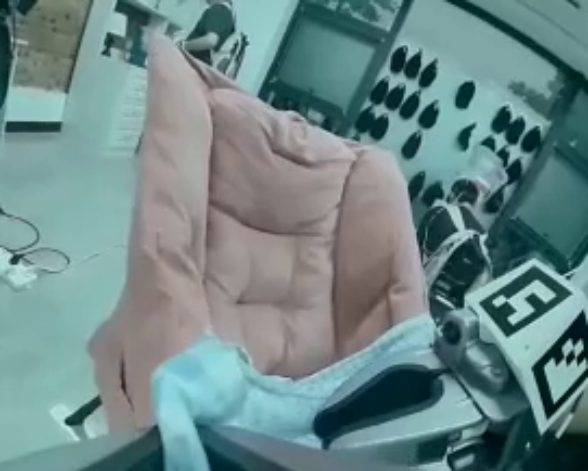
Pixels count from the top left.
camera range to the spot at (369,107): 313 cm
depth to the spot at (152,278): 29 cm
3D dist the spot at (72,137) to the spot at (385,137): 283 cm
